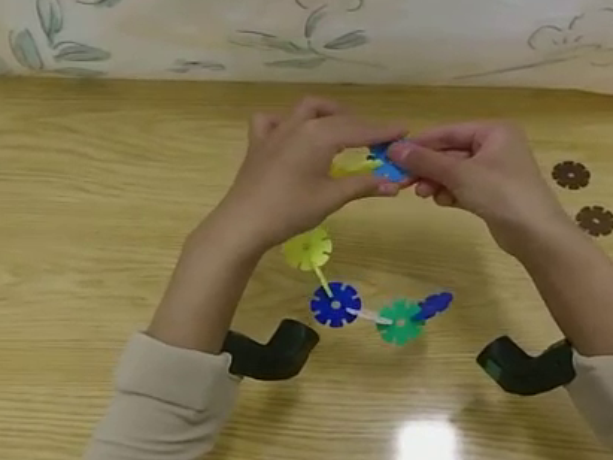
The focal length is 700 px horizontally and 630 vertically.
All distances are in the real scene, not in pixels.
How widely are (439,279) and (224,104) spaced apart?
0.296 metres

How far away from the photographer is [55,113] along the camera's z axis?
2.252ft

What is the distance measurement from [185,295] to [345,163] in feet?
0.467

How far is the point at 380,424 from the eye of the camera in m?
0.503

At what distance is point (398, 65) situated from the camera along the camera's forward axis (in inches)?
22.94

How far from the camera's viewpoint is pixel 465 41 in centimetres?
53.8

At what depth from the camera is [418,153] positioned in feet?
1.421

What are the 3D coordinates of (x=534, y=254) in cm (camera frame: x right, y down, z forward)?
(13.1, 1.5, 39.4)

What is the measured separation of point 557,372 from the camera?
0.419 meters

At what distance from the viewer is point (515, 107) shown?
666 millimetres

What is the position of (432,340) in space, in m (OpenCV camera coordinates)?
(0.097, 0.094, 0.534)

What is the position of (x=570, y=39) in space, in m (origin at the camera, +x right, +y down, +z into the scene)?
(0.205, -0.164, 0.528)

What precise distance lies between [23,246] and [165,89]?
0.220 metres

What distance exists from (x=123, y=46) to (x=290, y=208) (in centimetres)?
29.5

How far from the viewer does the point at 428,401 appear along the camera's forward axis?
51.3cm

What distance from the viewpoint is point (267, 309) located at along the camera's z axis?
1.807 ft

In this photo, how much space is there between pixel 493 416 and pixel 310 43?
344mm
